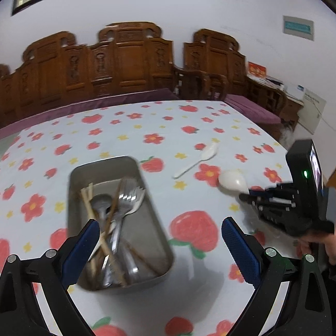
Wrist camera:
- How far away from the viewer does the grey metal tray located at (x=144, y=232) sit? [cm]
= 22.5
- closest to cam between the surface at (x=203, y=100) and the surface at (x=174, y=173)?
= surface at (x=174, y=173)
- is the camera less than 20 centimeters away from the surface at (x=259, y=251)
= Yes.
